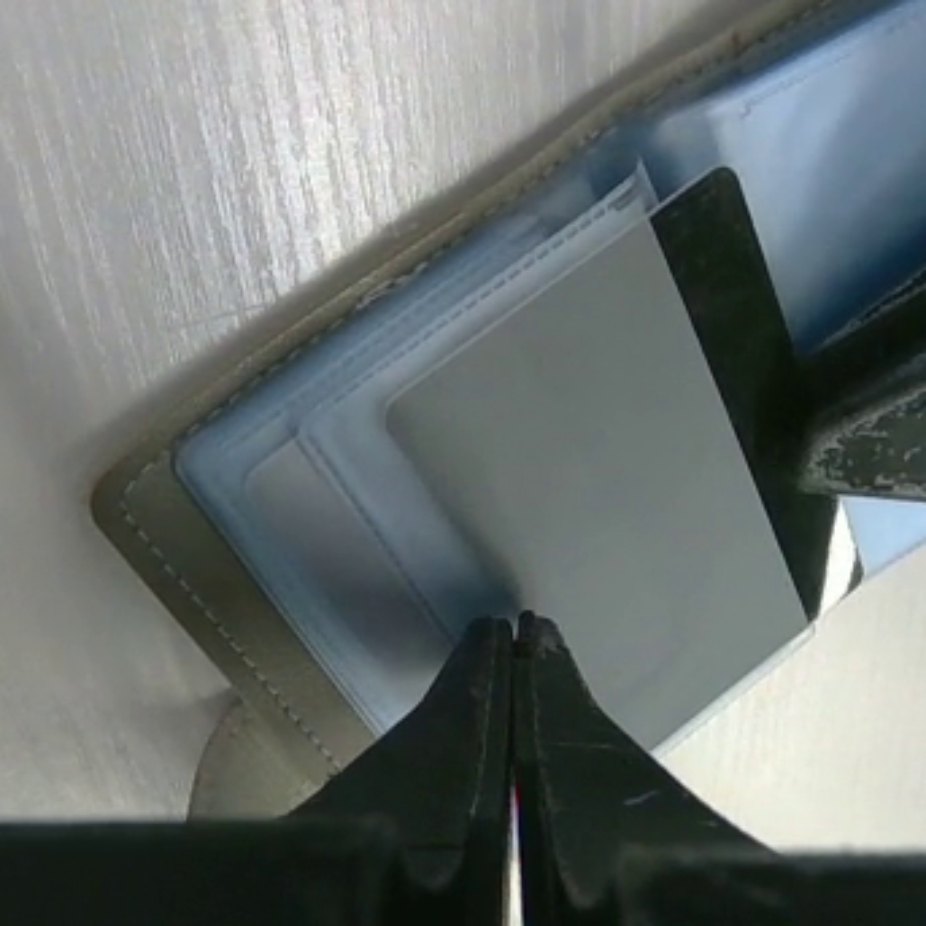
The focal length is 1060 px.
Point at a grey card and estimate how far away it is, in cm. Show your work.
Position in the image: (576, 441)
Endpoints: (508, 582), (729, 426)
Apparent size = √((729 − 508)² + (582 − 426)²) = 271 px
Real size ≈ 3.9 cm
Distance from the camera = focal length × real size ÷ apparent size = 1060 × 3.9 ÷ 271 = 15.3 cm
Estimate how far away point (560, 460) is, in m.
0.140
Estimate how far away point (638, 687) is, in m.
0.165
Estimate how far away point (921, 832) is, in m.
0.276
